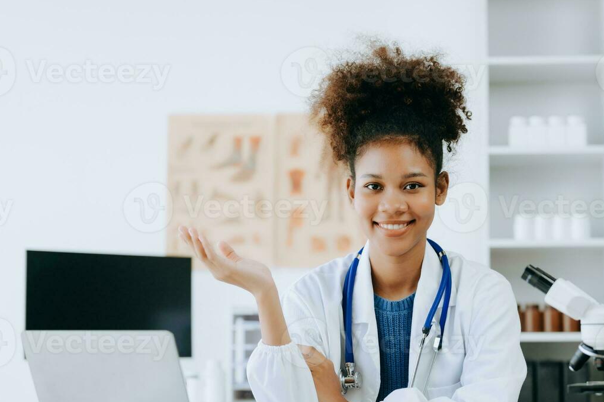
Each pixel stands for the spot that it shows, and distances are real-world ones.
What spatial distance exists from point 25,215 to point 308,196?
4.09ft

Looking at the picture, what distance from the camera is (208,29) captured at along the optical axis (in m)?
3.61

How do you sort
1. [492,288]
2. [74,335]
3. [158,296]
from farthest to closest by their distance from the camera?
[158,296]
[492,288]
[74,335]

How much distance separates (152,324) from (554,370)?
4.96 feet

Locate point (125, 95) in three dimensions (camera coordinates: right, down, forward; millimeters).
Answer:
(-776, -467, 3595)

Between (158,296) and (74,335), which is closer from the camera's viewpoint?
(74,335)

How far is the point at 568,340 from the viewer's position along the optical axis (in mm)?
3044

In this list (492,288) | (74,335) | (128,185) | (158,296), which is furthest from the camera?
(128,185)

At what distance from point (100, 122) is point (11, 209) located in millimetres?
548

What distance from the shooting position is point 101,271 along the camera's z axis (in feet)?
9.44

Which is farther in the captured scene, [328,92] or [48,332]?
[328,92]

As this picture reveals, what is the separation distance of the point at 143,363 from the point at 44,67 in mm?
2854

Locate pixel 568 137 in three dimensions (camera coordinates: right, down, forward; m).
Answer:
(1.05, -0.25, 3.11)

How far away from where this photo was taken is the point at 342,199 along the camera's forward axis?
3.45 metres

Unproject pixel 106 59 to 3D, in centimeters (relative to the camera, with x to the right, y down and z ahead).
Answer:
(-87, -63, 363)

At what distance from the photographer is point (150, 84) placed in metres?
3.59

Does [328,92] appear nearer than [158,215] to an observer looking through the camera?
Yes

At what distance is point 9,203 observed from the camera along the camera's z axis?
359 cm

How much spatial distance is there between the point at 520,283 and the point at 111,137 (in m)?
1.89

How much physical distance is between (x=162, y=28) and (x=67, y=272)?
51.6 inches

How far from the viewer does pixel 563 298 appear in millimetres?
1210

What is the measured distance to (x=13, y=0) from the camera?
3717 mm

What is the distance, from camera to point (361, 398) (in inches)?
63.6
